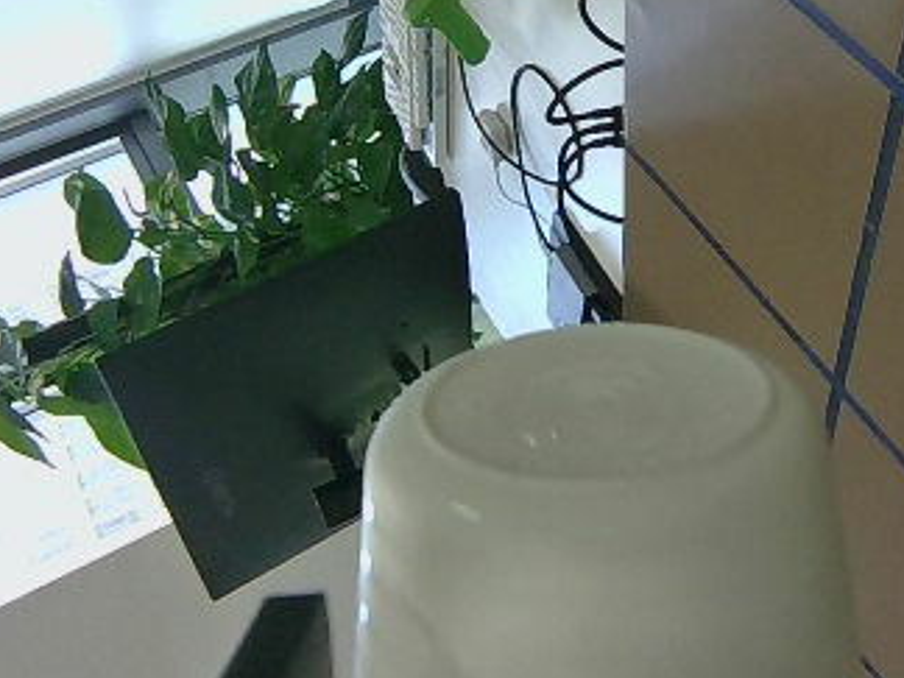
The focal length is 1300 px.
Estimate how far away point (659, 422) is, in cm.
14.7
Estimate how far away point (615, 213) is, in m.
1.075
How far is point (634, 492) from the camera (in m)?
0.139
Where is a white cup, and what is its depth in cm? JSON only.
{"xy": [609, 623], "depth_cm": 13.5}
